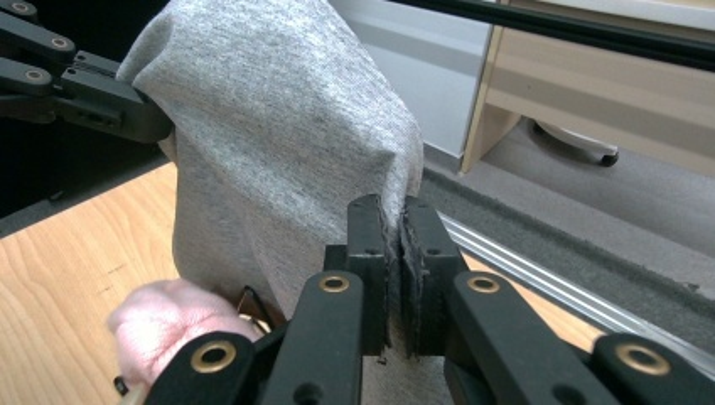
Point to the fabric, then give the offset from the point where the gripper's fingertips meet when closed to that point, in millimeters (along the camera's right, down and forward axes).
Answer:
[287,144], offset (-32, -26, 11)

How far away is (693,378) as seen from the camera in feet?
0.165

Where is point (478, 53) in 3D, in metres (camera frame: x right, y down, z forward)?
(0.406, -0.500, 1.223)

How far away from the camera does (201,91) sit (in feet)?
0.439

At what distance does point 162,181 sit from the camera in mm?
527

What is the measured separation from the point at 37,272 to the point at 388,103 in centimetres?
47.4

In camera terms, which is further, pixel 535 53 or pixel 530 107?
pixel 530 107

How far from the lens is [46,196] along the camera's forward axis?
1284 mm

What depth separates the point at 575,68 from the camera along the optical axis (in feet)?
3.548

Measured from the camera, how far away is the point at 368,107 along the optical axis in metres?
0.116

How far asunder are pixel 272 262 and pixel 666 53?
0.849 metres

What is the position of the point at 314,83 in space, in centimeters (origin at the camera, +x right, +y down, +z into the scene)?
(-1.3, -3.7, 11.3)

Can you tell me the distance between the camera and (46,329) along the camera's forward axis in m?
0.354

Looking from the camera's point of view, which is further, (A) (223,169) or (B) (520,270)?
(B) (520,270)

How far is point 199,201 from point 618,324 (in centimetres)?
121.0

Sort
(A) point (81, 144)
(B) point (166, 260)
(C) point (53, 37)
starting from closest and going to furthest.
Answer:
(C) point (53, 37), (B) point (166, 260), (A) point (81, 144)

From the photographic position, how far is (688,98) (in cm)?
95.0

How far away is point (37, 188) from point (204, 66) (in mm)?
1524
